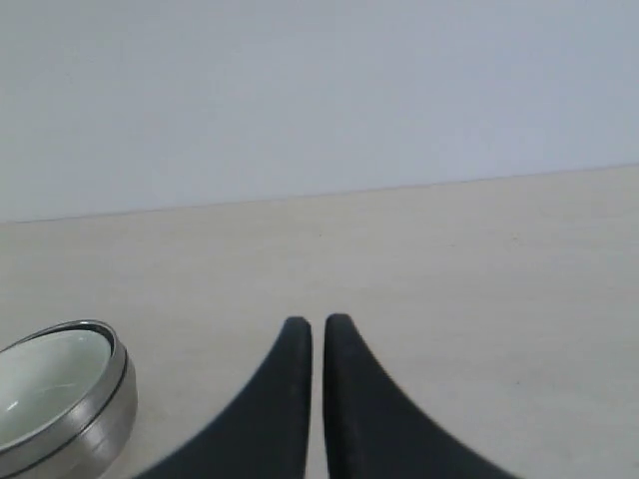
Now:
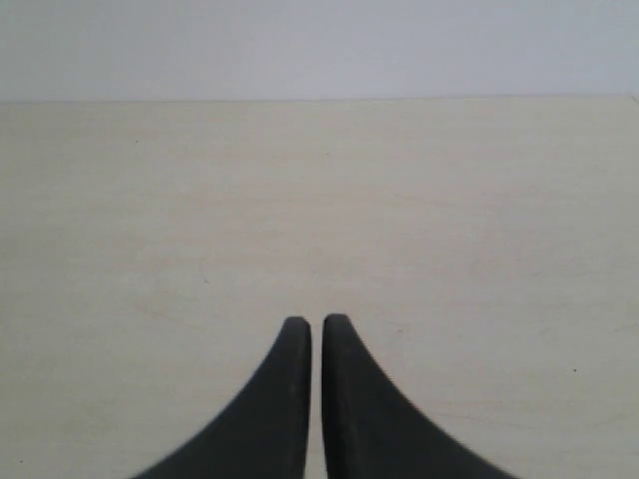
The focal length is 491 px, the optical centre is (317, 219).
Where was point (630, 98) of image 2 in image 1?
out of view
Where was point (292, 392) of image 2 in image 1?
on the gripper
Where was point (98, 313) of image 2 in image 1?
hidden
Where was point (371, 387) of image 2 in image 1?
on the gripper
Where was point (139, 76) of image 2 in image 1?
[322, 173]
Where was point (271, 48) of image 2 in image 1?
[445, 134]
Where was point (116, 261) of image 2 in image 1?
hidden
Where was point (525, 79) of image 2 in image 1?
out of view
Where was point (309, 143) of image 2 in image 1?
[493, 227]
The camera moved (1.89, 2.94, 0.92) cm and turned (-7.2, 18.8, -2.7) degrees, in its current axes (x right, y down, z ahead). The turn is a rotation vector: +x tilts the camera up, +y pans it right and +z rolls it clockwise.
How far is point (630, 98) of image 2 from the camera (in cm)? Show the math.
Same point in image 1: out of view, so can't triangulate
Estimated depth ≈ 62.2 cm
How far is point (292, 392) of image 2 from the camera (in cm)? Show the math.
Same point in image 1: it moves with the camera, so can't triangulate
Estimated depth ≈ 8.1 cm
